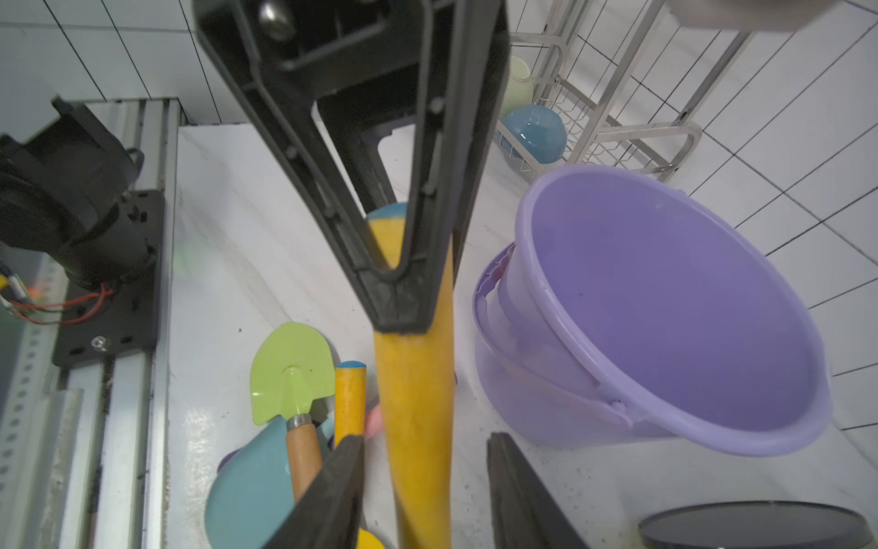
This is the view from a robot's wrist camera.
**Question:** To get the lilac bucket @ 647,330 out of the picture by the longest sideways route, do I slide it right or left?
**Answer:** left

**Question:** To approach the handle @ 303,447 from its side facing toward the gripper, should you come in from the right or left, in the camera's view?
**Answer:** right

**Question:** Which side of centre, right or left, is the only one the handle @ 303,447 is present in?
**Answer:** left

